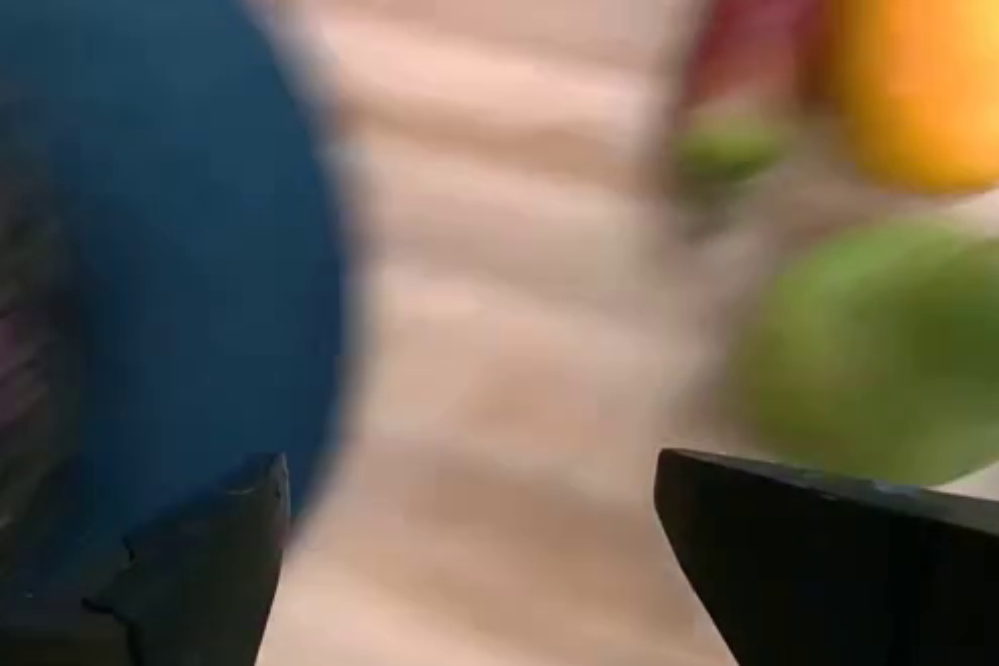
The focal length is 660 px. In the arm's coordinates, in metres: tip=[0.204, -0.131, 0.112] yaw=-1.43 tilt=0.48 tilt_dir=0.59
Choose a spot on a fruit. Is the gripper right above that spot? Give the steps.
Fruit: at (939, 61)
Going straight down, the gripper lands at: (523, 441)
Gap right in the picture: about 0.113 m
Gap up in the picture: about 0.103 m
Picture right, in the arm's axes = (cos(yaw), sin(yaw)) = (cos(-1.43), sin(-1.43)) = (0.140, -0.990)
Picture up, in the arm's axes = (-sin(yaw), cos(yaw)) = (0.990, 0.140)
Move = gap right * picture right + gap up * picture up = 0.113 * (0.140, -0.990) + 0.103 * (0.990, 0.140) = (0.118, -0.097) m
New position = tip + move = (0.204, -0.131) + (0.118, -0.097) = (0.322, -0.228) m
Length of the move = sqrt(0.118^2 + (-0.097)^2) = 0.153 m
Lined up (within 0.02 m)? 0.153 >= 0.02, so no
